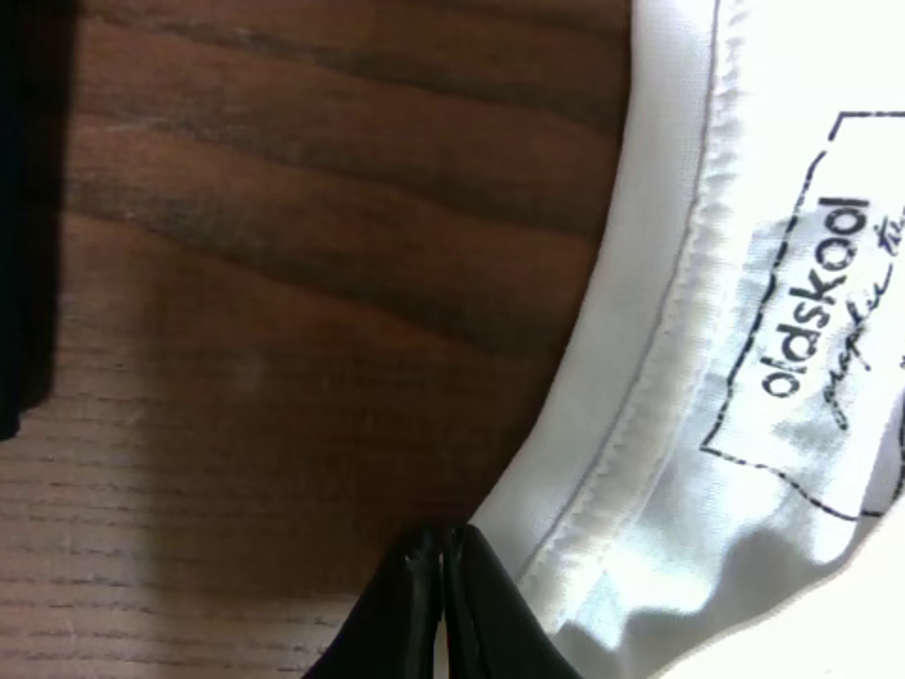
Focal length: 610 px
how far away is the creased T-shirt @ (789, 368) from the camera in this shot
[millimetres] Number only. 94
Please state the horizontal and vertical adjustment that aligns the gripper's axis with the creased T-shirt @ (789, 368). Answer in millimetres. right by 54 / up by 27
